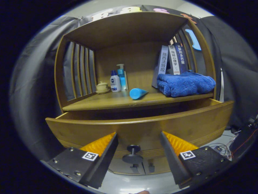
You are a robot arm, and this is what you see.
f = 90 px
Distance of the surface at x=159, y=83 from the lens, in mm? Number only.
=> 266
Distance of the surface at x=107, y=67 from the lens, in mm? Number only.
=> 561
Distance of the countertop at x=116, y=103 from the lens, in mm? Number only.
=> 232
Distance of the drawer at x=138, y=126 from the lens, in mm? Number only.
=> 133
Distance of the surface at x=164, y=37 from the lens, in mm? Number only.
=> 410
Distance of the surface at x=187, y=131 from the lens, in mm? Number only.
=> 125
